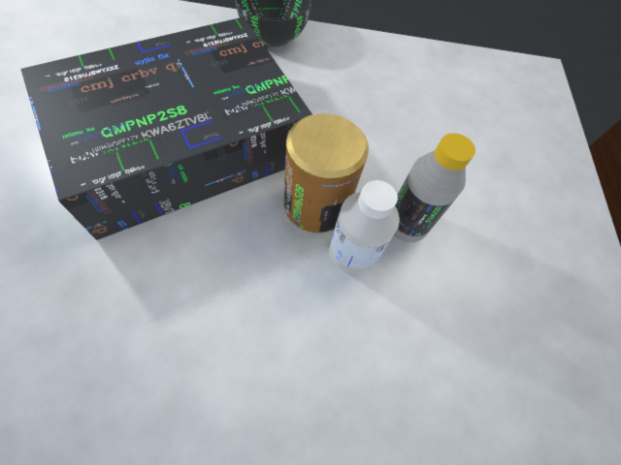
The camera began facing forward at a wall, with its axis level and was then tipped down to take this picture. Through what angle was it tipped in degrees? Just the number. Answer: 62
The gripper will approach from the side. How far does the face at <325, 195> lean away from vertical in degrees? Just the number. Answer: 0
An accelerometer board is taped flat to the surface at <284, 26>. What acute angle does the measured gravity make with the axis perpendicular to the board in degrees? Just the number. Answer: 85
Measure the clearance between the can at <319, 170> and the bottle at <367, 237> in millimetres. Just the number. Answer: 5
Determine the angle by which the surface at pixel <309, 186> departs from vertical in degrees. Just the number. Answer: 0
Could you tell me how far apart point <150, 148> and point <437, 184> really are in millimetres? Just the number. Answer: 265
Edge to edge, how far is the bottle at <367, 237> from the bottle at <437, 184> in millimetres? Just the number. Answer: 23
